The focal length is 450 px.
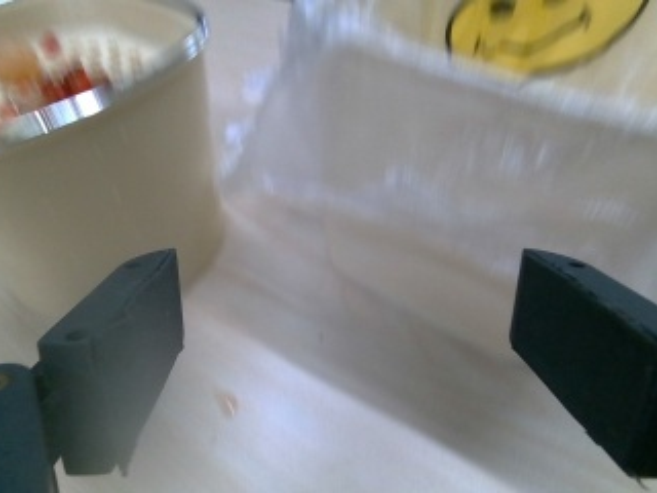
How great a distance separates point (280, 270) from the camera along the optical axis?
286 mm

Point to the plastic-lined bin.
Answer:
(489, 194)

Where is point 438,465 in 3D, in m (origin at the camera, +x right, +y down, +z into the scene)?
(0.051, 0.103, 0.211)

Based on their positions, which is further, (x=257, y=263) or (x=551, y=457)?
(x=257, y=263)

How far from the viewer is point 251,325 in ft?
0.85

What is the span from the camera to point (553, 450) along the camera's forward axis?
21.7cm

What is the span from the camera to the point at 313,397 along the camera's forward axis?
0.23 m

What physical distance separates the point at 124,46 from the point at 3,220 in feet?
0.40

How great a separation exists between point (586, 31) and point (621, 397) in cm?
23.7

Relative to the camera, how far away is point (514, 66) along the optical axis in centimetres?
26.7

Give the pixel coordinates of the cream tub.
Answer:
(79,194)

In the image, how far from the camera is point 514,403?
23.2cm

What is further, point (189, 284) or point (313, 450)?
point (189, 284)

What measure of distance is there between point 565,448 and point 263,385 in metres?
0.15

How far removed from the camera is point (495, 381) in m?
0.24

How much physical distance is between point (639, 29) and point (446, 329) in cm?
18.5

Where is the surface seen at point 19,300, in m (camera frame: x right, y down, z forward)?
(-0.192, 0.034, 0.267)

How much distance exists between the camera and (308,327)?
25.9cm

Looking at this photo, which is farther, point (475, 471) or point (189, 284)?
point (189, 284)
